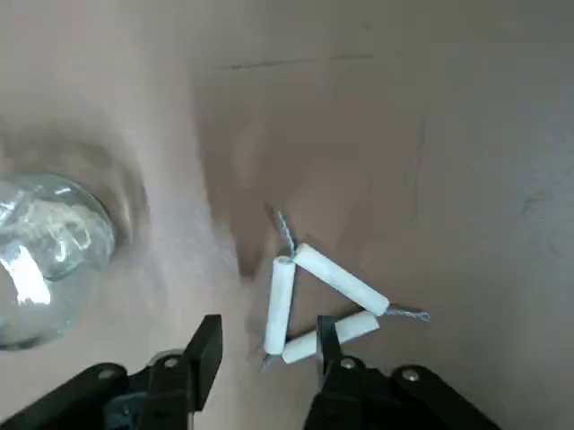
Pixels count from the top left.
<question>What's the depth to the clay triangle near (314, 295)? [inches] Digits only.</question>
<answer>7.5</answer>
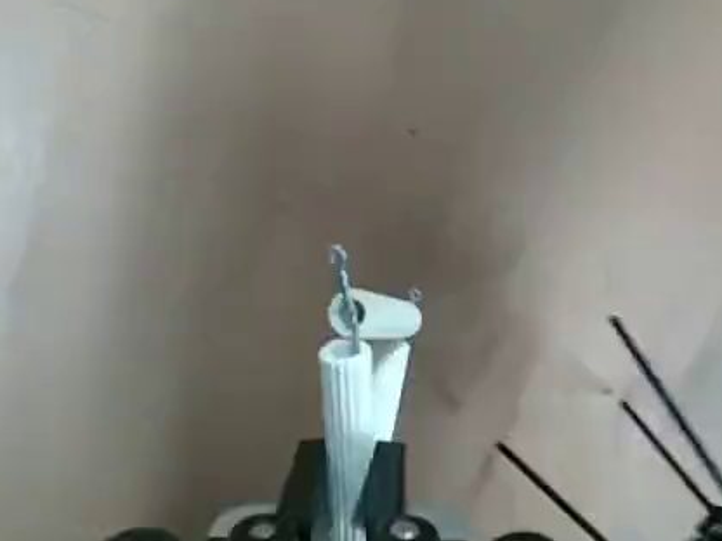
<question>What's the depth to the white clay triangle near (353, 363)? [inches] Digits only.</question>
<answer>5.7</answer>
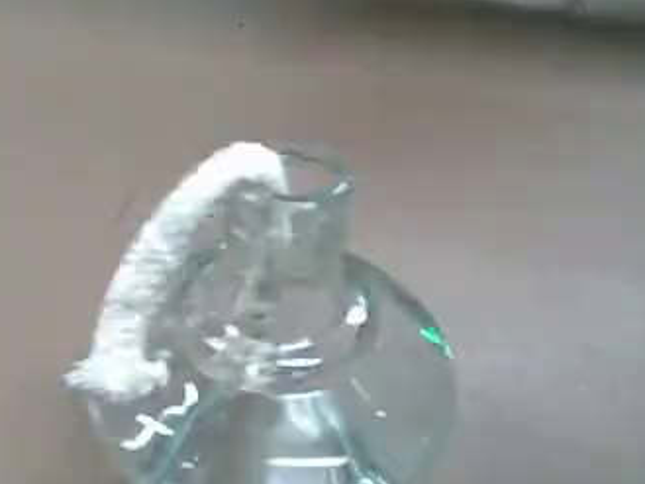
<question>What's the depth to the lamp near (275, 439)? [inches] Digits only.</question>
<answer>6.2</answer>
